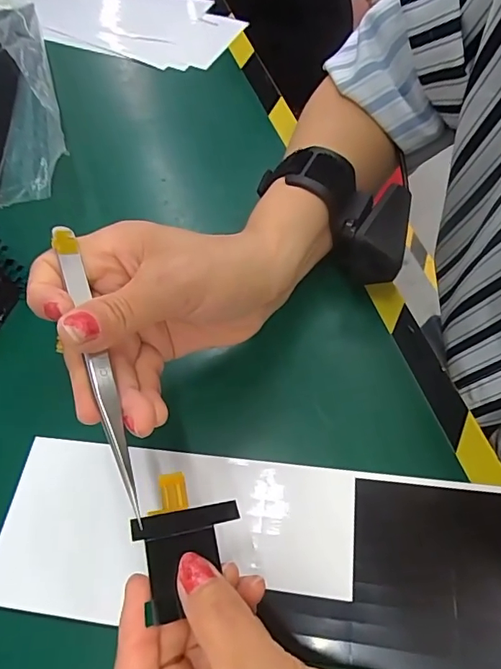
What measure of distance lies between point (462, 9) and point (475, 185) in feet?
0.298

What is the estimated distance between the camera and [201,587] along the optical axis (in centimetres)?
16.9

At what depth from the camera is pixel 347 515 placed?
0.781ft

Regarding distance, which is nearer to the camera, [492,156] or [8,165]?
[492,156]

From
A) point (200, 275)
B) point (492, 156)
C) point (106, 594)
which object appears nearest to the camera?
point (200, 275)

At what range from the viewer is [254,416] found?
27.0 centimetres

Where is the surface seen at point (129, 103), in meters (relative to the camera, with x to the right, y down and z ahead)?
(-0.124, -0.237, 0.487)

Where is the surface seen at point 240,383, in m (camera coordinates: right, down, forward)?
(-0.006, 0.029, 0.282)

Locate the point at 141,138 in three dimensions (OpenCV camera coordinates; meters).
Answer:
(-0.121, -0.217, 0.526)

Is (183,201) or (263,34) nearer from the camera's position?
(183,201)

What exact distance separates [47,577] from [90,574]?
2.1 centimetres

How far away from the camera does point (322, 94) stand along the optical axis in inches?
12.50

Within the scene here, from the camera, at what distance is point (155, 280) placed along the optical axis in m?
0.199

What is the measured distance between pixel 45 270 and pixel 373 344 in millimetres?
184

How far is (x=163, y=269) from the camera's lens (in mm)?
202

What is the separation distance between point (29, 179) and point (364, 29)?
0.277 meters

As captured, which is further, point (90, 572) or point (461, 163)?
point (461, 163)

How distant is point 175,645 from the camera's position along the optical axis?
0.181 meters

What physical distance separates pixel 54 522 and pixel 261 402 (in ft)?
0.420

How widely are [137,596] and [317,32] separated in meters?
0.849

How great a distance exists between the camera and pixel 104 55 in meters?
0.474

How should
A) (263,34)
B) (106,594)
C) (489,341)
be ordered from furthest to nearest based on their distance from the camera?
(263,34), (489,341), (106,594)

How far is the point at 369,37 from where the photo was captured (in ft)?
0.982
